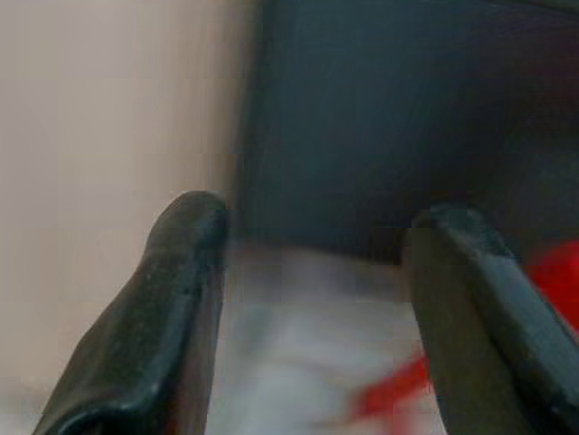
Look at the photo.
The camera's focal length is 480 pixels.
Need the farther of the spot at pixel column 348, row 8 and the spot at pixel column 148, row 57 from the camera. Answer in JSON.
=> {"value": "spot at pixel column 348, row 8"}
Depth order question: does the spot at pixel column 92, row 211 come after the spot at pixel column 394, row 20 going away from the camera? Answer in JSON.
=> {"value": false}
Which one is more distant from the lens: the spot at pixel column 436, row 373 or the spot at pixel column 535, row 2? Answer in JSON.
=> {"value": "spot at pixel column 535, row 2"}
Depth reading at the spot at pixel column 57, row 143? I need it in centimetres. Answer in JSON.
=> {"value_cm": 27.3}
